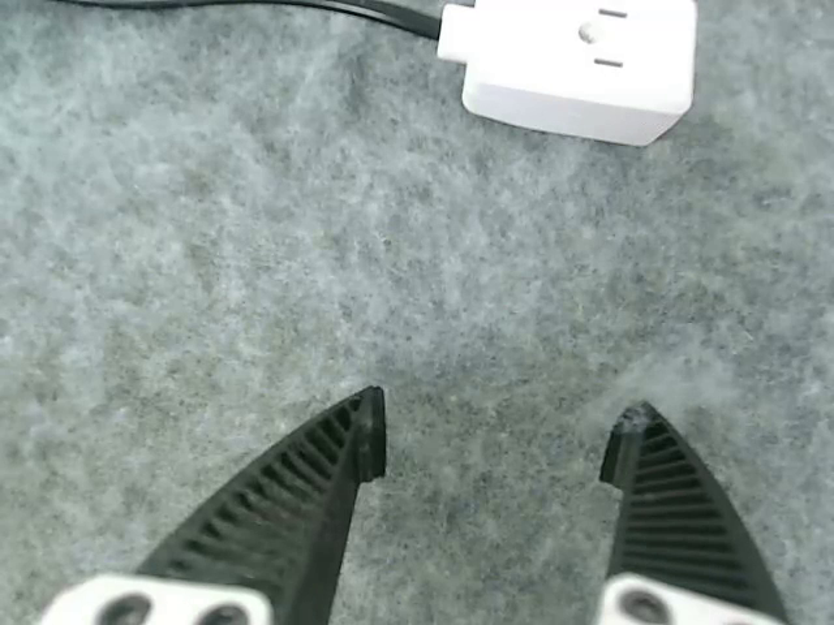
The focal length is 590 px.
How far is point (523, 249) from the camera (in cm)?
14.2
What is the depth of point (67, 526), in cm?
12.9
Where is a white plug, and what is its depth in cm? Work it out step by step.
Pixel: (601, 70)
Edges: (465, 72), (693, 72)
Apparent size = 693 - 465 = 228 px
Real size ~ 4.8 cm
Depth = focal length * real size / apparent size = 590 * 4.8 / 228 = 12.4 cm
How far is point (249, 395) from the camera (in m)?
0.135
